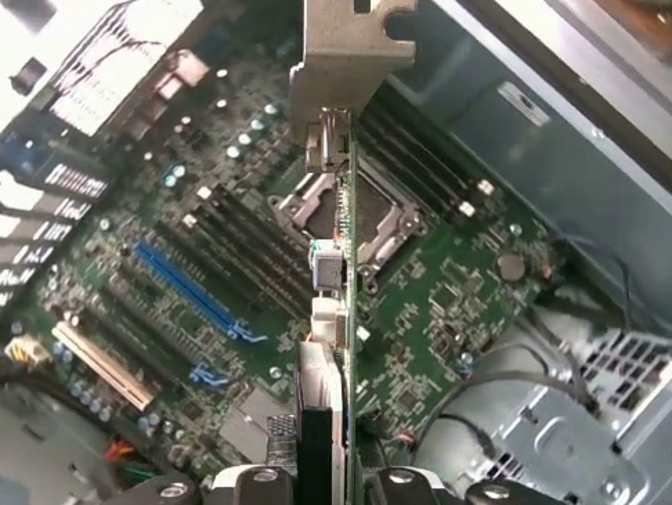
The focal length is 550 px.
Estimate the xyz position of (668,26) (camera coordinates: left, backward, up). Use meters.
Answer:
(-0.256, -0.441, 0.174)

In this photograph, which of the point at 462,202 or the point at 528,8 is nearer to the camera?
the point at 462,202

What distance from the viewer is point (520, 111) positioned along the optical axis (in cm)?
30.4

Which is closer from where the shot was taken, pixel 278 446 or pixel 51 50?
pixel 278 446

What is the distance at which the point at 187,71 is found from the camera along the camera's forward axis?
0.363m

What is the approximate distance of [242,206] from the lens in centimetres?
38.9

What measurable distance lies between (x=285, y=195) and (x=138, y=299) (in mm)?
131

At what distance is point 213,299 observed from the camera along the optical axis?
0.390 m

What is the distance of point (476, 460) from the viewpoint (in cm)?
41.5

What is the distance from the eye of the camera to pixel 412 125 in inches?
15.89

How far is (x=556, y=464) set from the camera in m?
0.326

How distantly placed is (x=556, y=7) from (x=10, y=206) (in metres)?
0.420

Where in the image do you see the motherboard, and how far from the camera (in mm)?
[437, 289], 405 mm

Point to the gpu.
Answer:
(331, 372)

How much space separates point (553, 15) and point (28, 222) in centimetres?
41.4

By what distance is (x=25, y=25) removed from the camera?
39.8 centimetres

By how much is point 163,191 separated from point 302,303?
129mm

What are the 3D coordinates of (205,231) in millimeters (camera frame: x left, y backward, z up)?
(92, -377, 14)

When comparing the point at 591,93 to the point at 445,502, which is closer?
the point at 445,502
